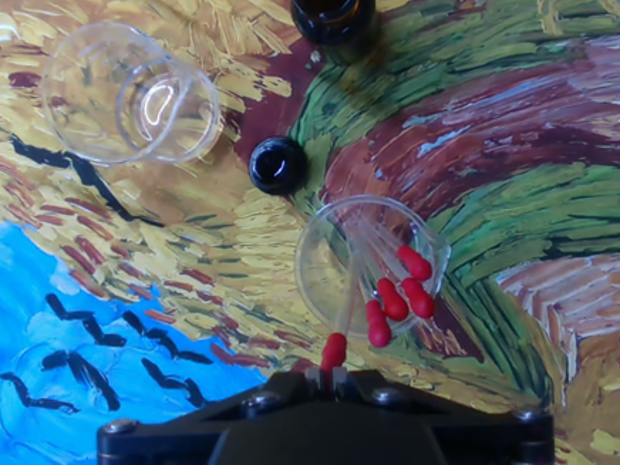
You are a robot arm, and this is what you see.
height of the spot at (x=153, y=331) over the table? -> approx. 0mm
